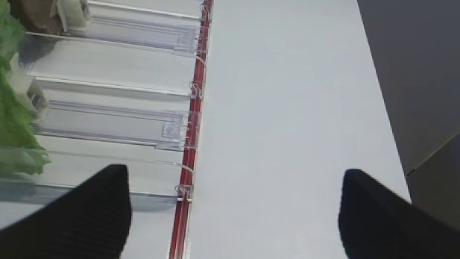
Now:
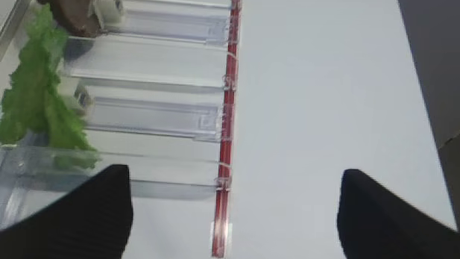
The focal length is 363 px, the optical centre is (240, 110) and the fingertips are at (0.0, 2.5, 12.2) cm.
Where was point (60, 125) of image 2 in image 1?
[6, 120]
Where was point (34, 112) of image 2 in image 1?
out of view
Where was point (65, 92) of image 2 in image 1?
[18, 90]
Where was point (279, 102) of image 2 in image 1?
[247, 112]
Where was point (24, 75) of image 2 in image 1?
out of view
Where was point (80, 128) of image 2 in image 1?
[28, 123]
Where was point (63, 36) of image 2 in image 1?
[20, 29]
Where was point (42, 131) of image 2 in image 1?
out of view
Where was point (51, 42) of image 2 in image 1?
[5, 30]
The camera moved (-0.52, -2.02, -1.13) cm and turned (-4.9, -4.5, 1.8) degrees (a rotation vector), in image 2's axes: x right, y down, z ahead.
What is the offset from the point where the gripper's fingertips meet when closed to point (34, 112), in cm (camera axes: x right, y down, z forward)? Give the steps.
Same point in image 1: out of view, so can't triangulate
Depth by eye ≈ 28.6 cm
Right of the camera = (x - centre x) × depth / focal length = (34 - 240) × 28.6 / 363 = -16.2 cm
Down from the camera = (y - centre y) × depth / focal length = (112 - 110) × 28.6 / 363 = 0.2 cm
From the fingertips = (right, down, depth) - fingertips = (-16.2, 0.2, 28.6) - (0.0, 2.5, 12.2) = (-16.2, -2.3, 16.4) cm
Would closing now pinch that exact spot? no
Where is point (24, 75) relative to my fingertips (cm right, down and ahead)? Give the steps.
Same point in image 1: out of view, so can't triangulate
Depth by eye ≈ 26.1 cm
Right of the camera = (x - centre x) × depth / focal length = (24 - 240) × 26.1 / 363 = -15.5 cm
Down from the camera = (y - centre y) × depth / focal length = (75 - 110) × 26.1 / 363 = -2.5 cm
From the fingertips = (right, down, depth) - fingertips = (-15.5, -2.5, 26.1) - (0.0, 2.5, 12.2) = (-15.5, -5.0, 13.9) cm
Would closing now pinch that exact spot? no
